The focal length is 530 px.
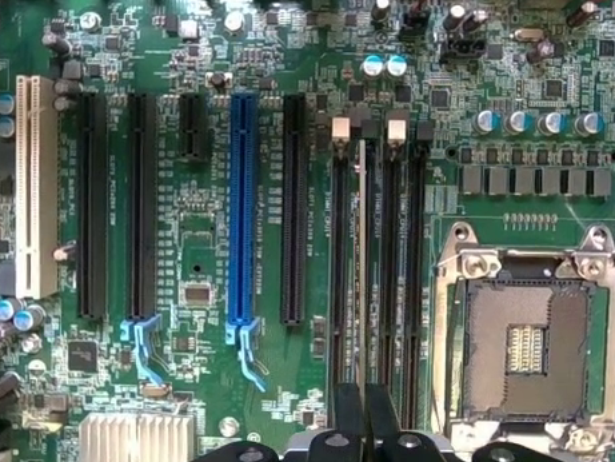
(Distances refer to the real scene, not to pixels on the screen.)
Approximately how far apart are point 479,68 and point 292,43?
7.6 cm

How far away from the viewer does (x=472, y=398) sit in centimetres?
21.5

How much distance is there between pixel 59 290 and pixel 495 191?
0.18 metres

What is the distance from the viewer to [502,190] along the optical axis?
20.4 centimetres

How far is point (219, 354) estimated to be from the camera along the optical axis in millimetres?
220

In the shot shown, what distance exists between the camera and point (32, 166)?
20.1 cm

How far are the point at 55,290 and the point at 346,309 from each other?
0.388ft

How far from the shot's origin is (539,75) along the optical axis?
0.673ft

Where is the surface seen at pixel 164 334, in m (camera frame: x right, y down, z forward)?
(-0.059, 0.042, 0.220)

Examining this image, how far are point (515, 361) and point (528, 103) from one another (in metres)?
0.10

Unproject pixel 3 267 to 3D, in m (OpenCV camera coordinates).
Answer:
(-0.125, 0.015, 0.218)

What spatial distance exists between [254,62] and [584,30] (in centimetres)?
13.4

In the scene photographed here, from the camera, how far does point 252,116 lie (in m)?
0.20

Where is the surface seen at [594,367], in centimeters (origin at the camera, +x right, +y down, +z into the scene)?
(11.8, 5.6, 21.4)

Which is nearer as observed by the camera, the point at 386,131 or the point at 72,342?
the point at 386,131

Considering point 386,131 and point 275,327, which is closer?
point 386,131

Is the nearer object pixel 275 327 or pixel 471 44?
pixel 471 44

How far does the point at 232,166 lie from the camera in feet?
0.67

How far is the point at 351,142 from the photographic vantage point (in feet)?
0.68

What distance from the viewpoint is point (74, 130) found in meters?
0.21

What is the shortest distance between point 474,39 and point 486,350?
0.405 feet
